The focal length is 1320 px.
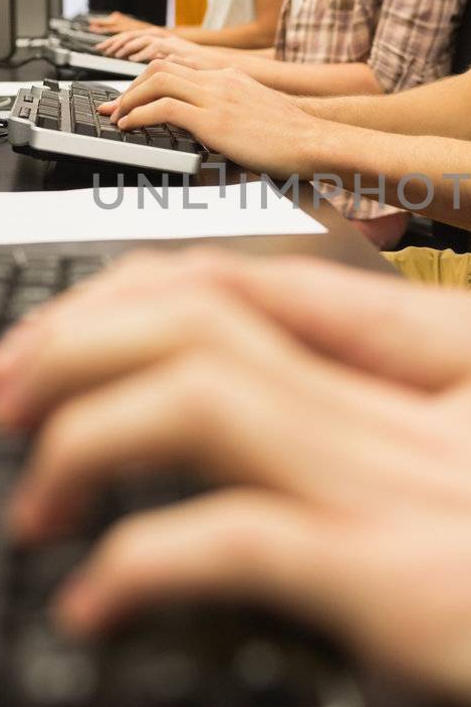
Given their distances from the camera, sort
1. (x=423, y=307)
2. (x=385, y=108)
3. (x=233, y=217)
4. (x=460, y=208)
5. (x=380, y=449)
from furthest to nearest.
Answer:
1. (x=385, y=108)
2. (x=460, y=208)
3. (x=233, y=217)
4. (x=423, y=307)
5. (x=380, y=449)

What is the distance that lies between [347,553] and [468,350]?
5.1 inches

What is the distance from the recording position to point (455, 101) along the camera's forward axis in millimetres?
1390

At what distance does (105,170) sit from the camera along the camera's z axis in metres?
1.05

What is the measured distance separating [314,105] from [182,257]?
83 cm

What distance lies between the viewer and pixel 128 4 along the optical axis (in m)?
5.55

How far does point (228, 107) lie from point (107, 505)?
2.45 feet

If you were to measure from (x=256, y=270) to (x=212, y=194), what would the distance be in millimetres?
579

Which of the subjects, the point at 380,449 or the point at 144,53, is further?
the point at 144,53

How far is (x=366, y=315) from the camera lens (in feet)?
1.26

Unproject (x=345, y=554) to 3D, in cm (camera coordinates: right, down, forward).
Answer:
(2, 4, 27)

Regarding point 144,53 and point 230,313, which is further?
point 144,53

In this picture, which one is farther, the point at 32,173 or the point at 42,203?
the point at 32,173

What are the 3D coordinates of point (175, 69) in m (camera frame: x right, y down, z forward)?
(-0.05, -0.24, 1.10)

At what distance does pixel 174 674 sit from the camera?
262 mm

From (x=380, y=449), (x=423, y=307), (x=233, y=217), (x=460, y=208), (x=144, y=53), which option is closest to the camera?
(x=380, y=449)

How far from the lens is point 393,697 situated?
0.31m

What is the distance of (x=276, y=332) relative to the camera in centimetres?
38

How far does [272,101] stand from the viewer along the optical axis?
105 centimetres

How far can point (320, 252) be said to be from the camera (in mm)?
730

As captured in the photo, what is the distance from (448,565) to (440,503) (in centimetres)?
2

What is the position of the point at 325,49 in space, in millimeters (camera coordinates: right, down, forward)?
(136, -461, 1971)
